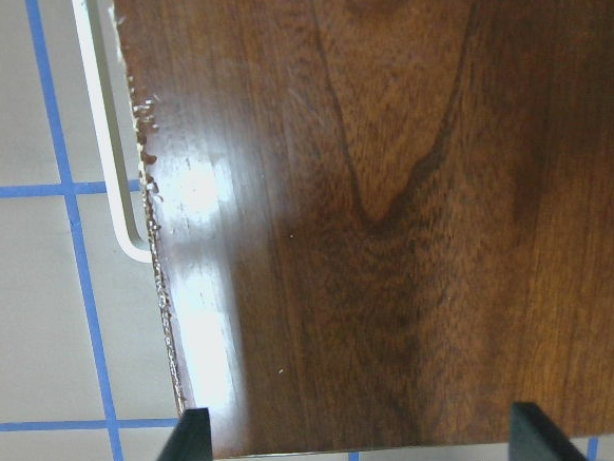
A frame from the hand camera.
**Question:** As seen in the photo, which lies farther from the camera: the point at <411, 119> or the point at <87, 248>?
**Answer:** The point at <87, 248>.

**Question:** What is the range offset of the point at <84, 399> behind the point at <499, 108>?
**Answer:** Around 10.7 inches.

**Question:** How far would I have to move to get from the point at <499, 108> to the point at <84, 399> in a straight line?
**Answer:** Around 18.1 inches.

